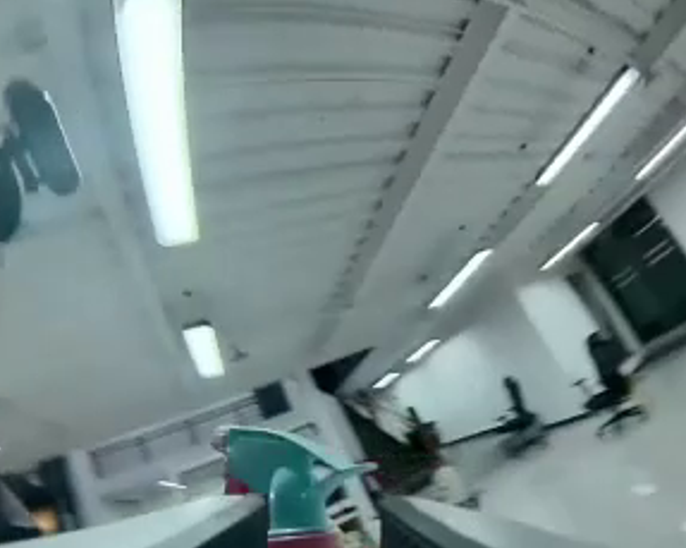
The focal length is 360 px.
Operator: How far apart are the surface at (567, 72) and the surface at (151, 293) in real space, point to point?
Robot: about 11.5 feet
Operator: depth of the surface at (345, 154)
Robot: about 7.6 feet
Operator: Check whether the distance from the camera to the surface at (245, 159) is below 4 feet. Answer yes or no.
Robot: no
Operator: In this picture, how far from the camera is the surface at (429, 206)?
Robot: about 10.9 feet
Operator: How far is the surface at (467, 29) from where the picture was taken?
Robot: about 5.9 feet
